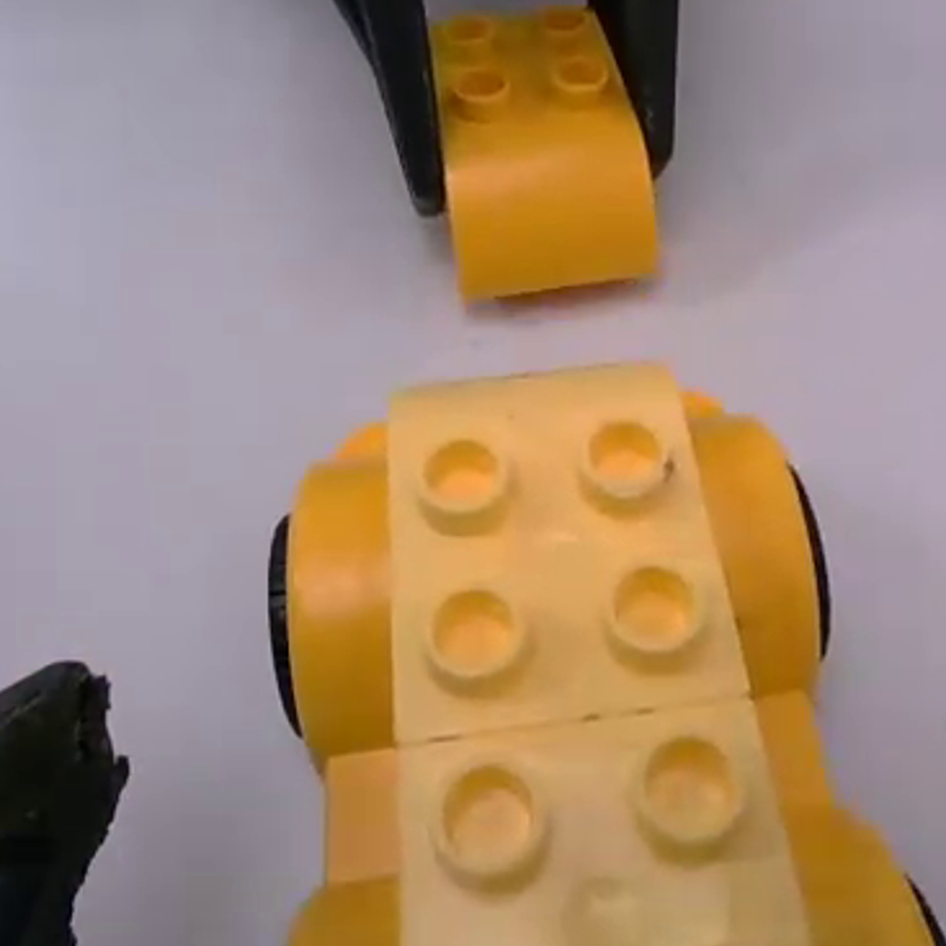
Q: in the gripper frame, how should the end effector translate to align with the yellow brick at pixel [560, 594]?
Adjust 0.4 centimetres left and 1.0 centimetres up.
Give me the in-plane correction for aiming the gripper at the yellow block at pixel [550, 192].
About 0.8 centimetres left and 2.6 centimetres up.
How far does the arm still need to advance before the fingertips are even with the yellow block at pixel [550, 192]?
Estimated 8.1 centimetres.
How much distance separates the camera from the yellow brick at pixel [560, 594]?
It's about 9.6 centimetres away.
